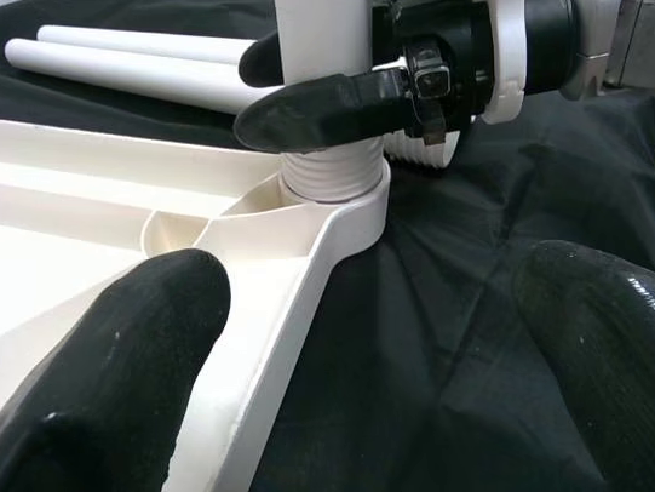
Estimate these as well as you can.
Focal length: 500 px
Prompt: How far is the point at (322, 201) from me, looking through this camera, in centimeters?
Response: 21.6

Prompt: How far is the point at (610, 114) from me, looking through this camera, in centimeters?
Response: 30.3

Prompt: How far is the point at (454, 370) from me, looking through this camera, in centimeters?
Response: 18.6

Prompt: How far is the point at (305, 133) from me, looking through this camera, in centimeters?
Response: 18.2

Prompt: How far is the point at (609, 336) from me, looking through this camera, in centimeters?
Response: 7.1

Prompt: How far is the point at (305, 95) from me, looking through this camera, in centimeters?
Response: 17.6

